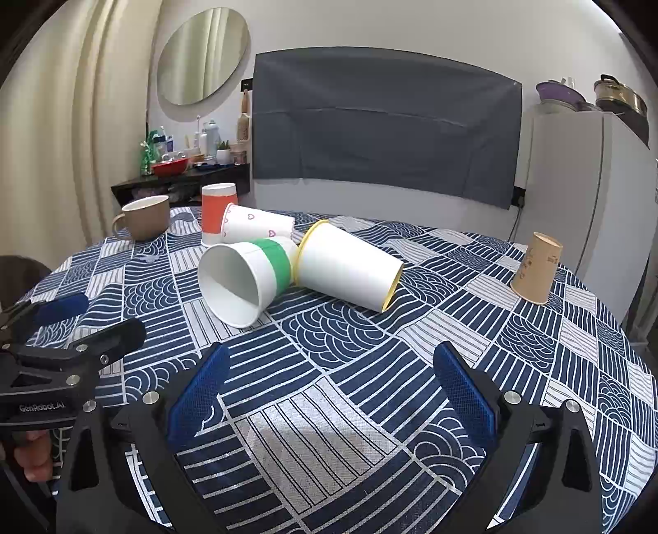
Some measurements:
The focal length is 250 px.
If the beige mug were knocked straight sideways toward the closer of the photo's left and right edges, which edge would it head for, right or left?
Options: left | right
left
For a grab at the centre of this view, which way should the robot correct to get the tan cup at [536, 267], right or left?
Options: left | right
right
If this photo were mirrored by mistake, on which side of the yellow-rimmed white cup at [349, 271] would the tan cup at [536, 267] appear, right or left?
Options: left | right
left
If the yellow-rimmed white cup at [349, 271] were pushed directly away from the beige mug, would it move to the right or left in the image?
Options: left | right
right
